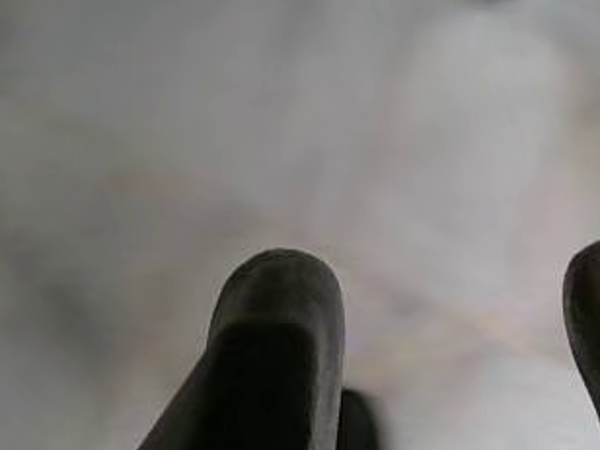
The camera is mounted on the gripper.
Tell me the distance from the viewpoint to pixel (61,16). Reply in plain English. Pixel (61,16) has a depth from the camera of 784 mm.
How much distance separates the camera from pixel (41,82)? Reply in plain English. Pixel (41,82) is at a depth of 772 mm.
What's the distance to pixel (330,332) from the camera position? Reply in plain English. The distance from the camera to pixel (330,332) is 89 mm.
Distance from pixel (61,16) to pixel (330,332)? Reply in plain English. Pixel (330,332) and pixel (61,16) sit about 763 mm from each other.
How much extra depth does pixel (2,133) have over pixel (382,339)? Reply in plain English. Along the optical axis, pixel (2,133) is offset behind pixel (382,339) by 123 mm.
